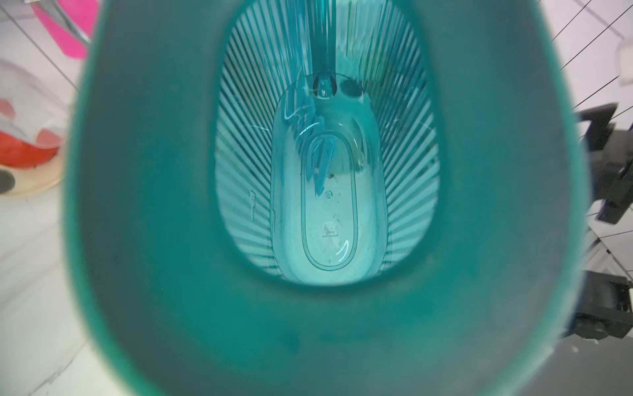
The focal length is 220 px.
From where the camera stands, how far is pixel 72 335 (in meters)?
0.310

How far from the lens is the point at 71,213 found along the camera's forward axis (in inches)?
2.44

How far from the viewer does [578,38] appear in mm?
440

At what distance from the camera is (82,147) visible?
0.217ft

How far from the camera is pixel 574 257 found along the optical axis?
63 mm

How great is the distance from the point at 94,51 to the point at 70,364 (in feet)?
1.421

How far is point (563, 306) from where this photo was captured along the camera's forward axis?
6.8cm

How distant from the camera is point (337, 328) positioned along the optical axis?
8.6 centimetres

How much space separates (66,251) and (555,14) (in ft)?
2.520

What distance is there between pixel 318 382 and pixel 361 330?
0.030m

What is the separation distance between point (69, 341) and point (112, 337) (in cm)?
41.2

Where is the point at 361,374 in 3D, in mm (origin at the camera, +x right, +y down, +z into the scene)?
(11, 47, 62)

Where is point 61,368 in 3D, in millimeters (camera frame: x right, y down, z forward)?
(-349, 214, 296)

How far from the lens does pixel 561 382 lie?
0.406m

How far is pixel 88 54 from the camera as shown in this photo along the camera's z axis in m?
0.072

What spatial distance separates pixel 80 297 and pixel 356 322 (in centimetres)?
9.0

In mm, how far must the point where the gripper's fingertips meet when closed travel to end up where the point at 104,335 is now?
71

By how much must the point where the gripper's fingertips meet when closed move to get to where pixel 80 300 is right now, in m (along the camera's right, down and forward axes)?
(-0.065, -0.024, -0.036)

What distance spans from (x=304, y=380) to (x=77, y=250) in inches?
2.85

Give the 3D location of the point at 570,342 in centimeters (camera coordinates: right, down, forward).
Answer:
(49.4, 27.0, 43.7)
